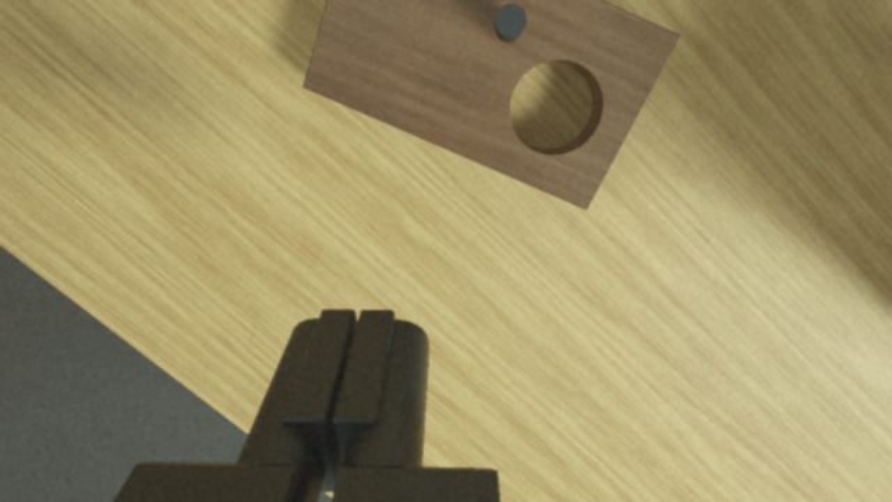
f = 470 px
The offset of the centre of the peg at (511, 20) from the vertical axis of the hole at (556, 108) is 2.6 cm.
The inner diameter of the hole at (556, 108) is 2.7 cm.
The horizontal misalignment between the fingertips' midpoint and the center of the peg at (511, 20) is 7.2 cm.
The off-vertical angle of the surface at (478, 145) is 90°.
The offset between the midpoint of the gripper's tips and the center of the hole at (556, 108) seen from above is 6.3 cm.
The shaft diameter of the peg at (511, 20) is 0.8 cm.
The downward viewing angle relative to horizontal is 70°.
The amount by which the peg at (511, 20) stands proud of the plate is 1.6 cm.
